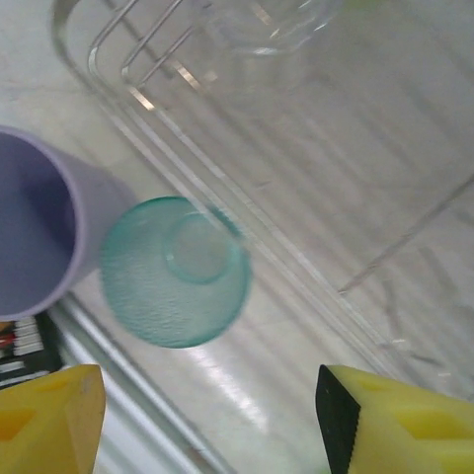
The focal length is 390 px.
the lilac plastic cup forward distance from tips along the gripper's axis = 14.5 centimeters
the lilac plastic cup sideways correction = left: 12.0 centimeters
